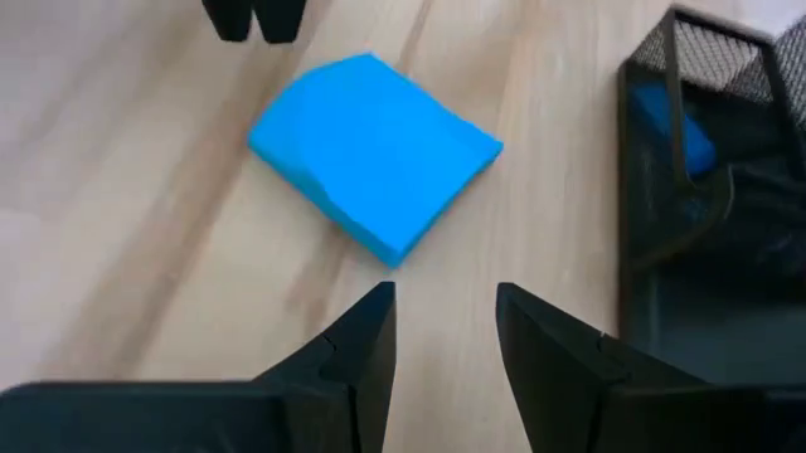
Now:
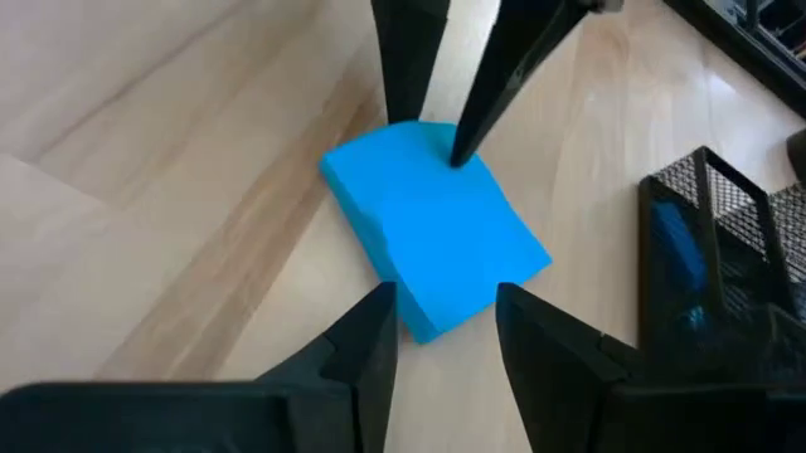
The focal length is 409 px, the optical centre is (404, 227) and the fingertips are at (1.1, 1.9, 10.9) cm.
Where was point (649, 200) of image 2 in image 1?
[626, 87]
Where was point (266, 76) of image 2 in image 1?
[171, 77]
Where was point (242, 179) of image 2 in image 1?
[162, 171]
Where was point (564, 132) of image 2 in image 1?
[516, 40]
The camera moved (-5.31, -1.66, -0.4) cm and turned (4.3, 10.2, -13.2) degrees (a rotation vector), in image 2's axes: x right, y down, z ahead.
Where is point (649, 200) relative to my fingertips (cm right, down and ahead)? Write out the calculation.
In image 1: (626, 87)
Lens distortion: small
With the camera's turn undone = (626, 87) rotated by (-4.3, -10.2, 13.2) degrees = (556, 171)
Parallax in x = 556 - 649 = -93 px
Pixels from centre = 556 - 404 = 152 px
Depth = (focal length · move right - pixels from centre · move ahead) / parallax = (409 · (-5.31) - 152 · (-0.4)) / (-93) = (-2171.79 - (-60.8)) / (-93) = -2110.99 / (-93) = 22.7 cm
Right of the camera = (x - centre x) · depth / focal length = (649 - 404) · 22.7 / 409 = 13.6 cm
Down from the camera = (y - centre y) · depth / focal length = (200 - 227) · 22.7 / 409 = -1.5 cm
From the fingertips = (right, down, depth) - fingertips = (13.6, -1.5, 22.7) - (1.1, 1.9, 10.9) = (12.5, -3.4, 11.8) cm
Between the fingers? no
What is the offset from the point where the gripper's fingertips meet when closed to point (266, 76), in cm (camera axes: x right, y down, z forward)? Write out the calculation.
In image 1: (171, 77)
Lens distortion: small
With the camera's turn undone = (171, 77) rotated by (-4.3, -10.2, 13.2) degrees = (116, 34)
Parallax in x = 116 - 266 = -150 px
Pixels from centre = 116 - 404 = -288 px
Depth = (focal length · move right - pixels from centre · move ahead) / parallax = (409 · (-5.31) - (-288) · (-0.4)) / (-150) = (-2171.79 - 115.2) / (-150) = -2286.99 / (-150) = 15.2 cm
Right of the camera = (x - centre x) · depth / focal length = (266 - 404) · 15.2 / 409 = -5.1 cm
Down from the camera = (y - centre y) · depth / focal length = (76 - 227) · 15.2 / 409 = -5.6 cm
From the fingertips = (right, down, depth) - fingertips = (-5.1, -5.6, 15.2) - (1.1, 1.9, 10.9) = (-6.2, -7.5, 4.3) cm
Between the fingers? no
